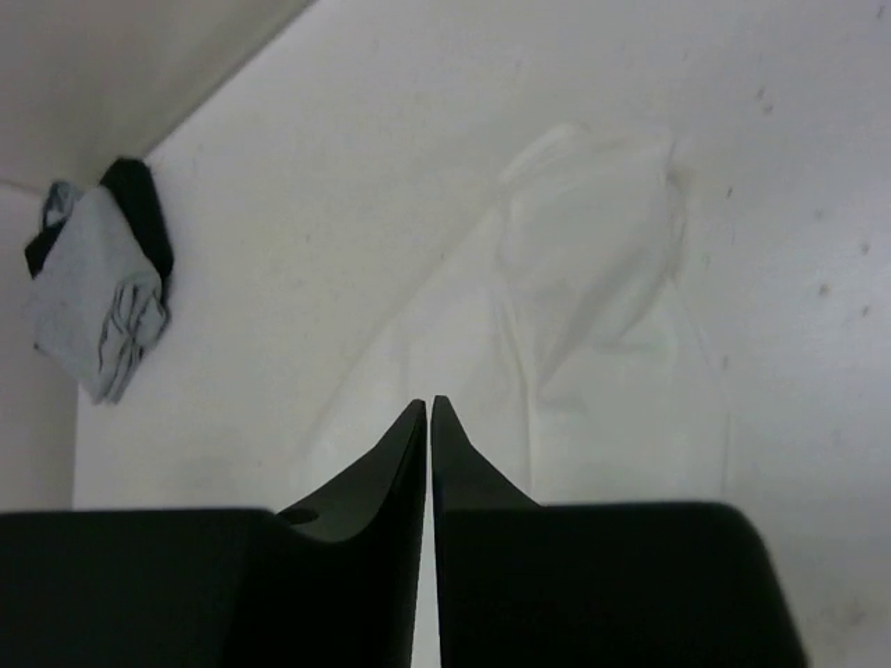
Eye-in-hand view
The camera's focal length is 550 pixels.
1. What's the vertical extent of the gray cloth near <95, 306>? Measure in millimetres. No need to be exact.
62
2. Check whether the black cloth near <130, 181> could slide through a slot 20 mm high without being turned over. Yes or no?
No
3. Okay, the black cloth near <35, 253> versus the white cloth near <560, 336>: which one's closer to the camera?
white cloth
